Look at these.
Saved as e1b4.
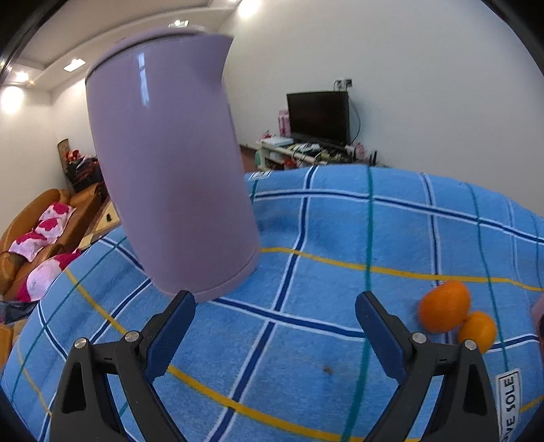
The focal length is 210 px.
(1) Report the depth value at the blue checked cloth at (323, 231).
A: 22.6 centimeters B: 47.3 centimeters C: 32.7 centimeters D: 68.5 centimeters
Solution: A
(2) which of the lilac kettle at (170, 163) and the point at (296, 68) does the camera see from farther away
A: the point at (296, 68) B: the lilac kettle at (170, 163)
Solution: A
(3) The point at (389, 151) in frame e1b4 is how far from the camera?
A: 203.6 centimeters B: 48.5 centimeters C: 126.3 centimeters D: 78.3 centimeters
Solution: C
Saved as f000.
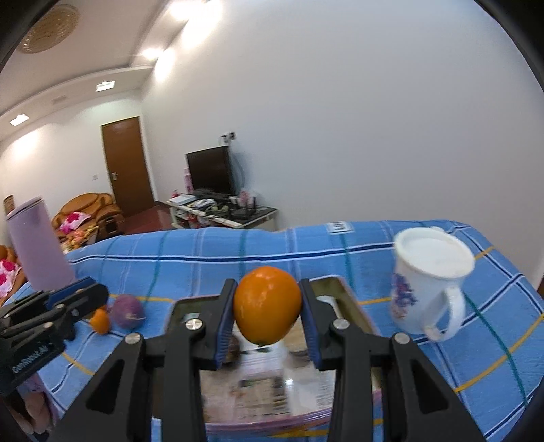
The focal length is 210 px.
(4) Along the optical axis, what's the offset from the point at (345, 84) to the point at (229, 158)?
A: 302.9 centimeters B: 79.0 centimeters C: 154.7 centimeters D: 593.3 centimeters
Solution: B
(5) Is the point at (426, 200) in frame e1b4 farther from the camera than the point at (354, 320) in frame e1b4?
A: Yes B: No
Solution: A
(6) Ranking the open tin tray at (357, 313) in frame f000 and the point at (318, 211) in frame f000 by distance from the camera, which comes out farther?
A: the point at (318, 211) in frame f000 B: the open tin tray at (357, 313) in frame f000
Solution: A
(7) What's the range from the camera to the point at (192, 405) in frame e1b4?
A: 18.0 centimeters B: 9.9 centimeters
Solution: B
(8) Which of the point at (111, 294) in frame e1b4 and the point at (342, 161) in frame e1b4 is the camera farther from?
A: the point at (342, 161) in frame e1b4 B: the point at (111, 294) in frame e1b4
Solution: A
